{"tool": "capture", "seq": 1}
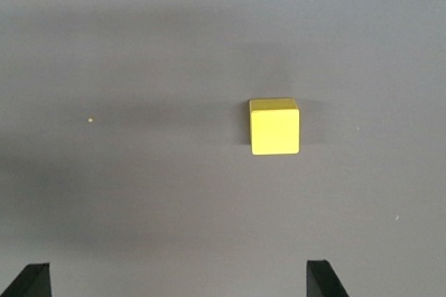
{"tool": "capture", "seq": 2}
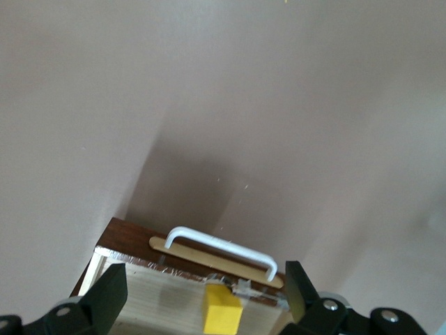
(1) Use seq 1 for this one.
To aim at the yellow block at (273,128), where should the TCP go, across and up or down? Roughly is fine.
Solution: To line the gripper up with the yellow block at (273,128), it should move 0.08 meters right and 0.01 meters up.
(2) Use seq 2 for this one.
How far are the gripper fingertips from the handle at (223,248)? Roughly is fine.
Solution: The distance separating the handle at (223,248) from the fingertips is 0.21 meters.
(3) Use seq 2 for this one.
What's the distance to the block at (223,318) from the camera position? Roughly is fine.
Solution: The distance between the camera and the block at (223,318) comes out to 0.38 meters.
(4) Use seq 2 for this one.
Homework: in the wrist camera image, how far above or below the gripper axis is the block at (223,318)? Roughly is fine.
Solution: In the wrist camera image, the vertical offset of the block at (223,318) from the gripper's pointing line is 0.17 meters down.
